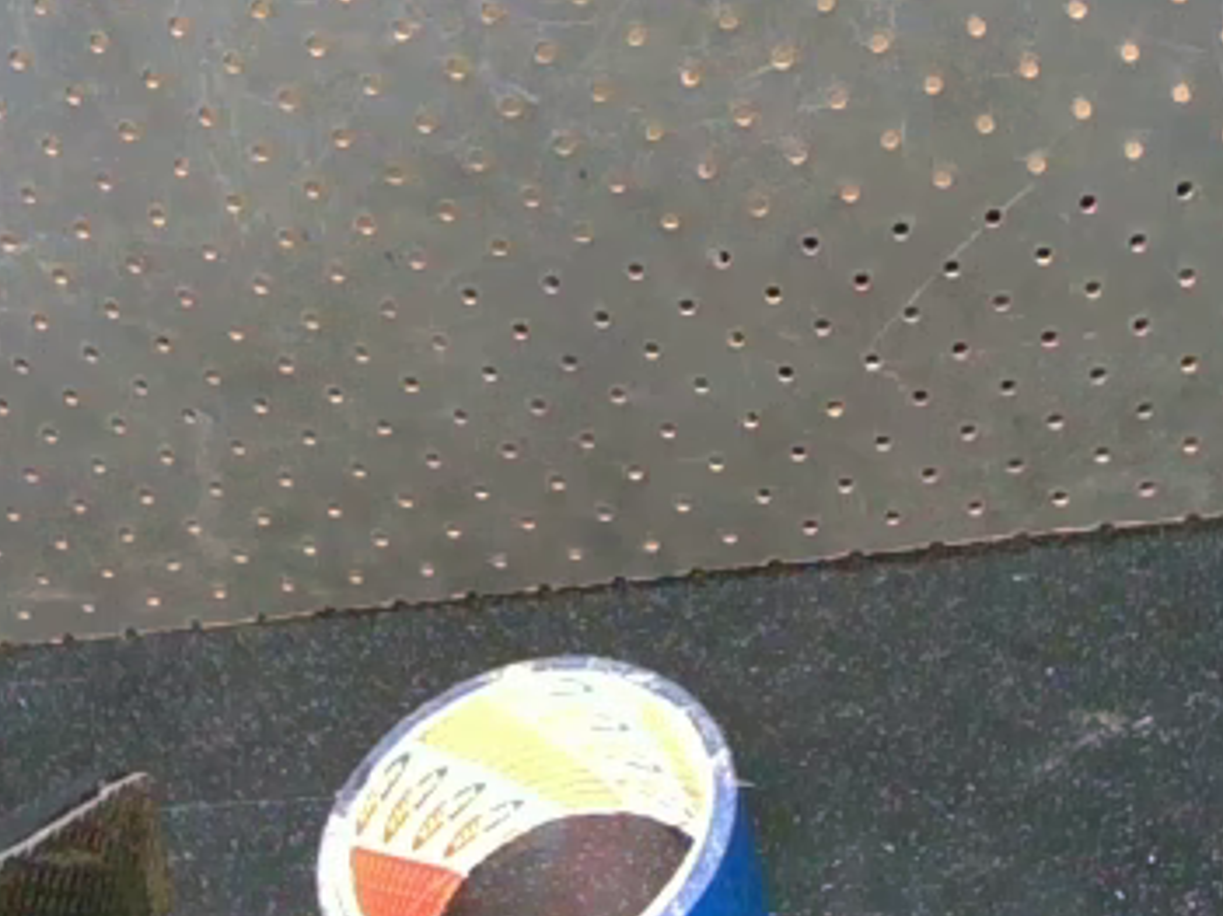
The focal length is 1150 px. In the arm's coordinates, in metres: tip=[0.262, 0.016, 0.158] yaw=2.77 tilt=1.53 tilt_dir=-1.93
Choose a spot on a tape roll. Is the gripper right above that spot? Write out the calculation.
Tape roll: at (539, 872)
Spot straight below the gripper: below the image
Offset right in the image: about -0.072 m
Offset up in the image: about 0.118 m
Image right, in the arm's axes = (cos(yaw), sin(yaw)) = (cos(2.77), sin(2.77)) = (-0.932, 0.363)
Image up, in the arm's axes = (-sin(yaw), cos(yaw)) = (-0.363, -0.932)
Move = offset right * image right + offset up * image up = -0.072 * (-0.932, 0.363) + 0.118 * (-0.363, -0.932) = (0.024, -0.136) m
New position = tip + move = (0.262, 0.016) + (0.024, -0.136) = (0.286, -0.120) m
Length of the move = sqrt(0.024^2 + (-0.136)^2) = 0.138 m
Lined up (within 0.02 m)? 0.138 >= 0.02, so no
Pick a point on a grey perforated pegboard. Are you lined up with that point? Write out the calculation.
Grey perforated pegboard: at (910, 173)
Spot straight below the gripper: below the image
Offset right in the image: about 0.047 m
Offset up in the image: about 0.237 m
Image right, in the arm's axes = (cos(yaw), sin(yaw)) = (cos(2.77), sin(2.77)) = (-0.932, 0.363)
Image up, in the arm's axes = (-sin(yaw), cos(yaw)) = (-0.363, -0.932)
Move = offset right * image right + offset up * image up = 0.047 * (-0.932, 0.363) + 0.237 * (-0.363, -0.932) = (-0.130, -0.204) m
New position = tip + move = (0.262, 0.016) + (-0.130, -0.204) = (0.132, -0.188) m
Length of the move = sqrt((-0.130)^2 + (-0.204)^2) = 0.242 m
Lined up (within 0.02 m)? 0.242 >= 0.02, so no
